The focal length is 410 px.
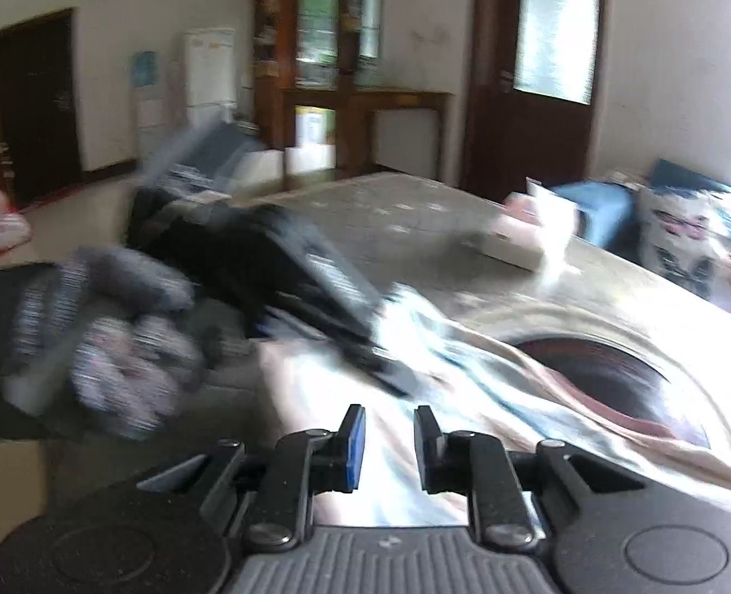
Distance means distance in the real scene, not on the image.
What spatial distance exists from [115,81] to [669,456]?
4746 mm

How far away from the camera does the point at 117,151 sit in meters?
3.57

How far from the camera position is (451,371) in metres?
0.29

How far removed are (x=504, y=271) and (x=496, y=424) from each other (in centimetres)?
25.4

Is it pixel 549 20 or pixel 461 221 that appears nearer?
pixel 461 221

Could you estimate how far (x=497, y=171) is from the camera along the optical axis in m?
2.40

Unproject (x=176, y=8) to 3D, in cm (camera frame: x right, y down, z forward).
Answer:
(-206.2, -308.7, 319.1)

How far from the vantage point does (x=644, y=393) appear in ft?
0.95

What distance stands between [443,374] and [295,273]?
0.505 feet

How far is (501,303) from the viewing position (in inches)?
15.96

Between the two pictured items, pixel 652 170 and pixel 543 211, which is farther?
pixel 652 170

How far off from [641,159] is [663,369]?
1770 millimetres

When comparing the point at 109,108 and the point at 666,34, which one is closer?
the point at 666,34

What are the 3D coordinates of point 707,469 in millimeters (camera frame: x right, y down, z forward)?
(258, 129, 206)

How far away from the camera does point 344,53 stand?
3.09 m

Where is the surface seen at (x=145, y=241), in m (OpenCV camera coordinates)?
(-0.112, -0.029, 0.184)

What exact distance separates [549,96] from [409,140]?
1045 millimetres

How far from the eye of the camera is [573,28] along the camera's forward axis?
1.81 meters

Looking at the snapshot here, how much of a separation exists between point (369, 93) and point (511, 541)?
2417 mm

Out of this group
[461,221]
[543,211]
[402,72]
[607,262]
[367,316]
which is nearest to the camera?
[367,316]

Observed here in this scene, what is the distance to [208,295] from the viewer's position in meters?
0.18

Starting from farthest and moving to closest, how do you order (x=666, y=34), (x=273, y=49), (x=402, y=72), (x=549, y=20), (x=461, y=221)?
(x=273, y=49) → (x=402, y=72) → (x=549, y=20) → (x=666, y=34) → (x=461, y=221)

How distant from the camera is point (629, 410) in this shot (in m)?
0.27
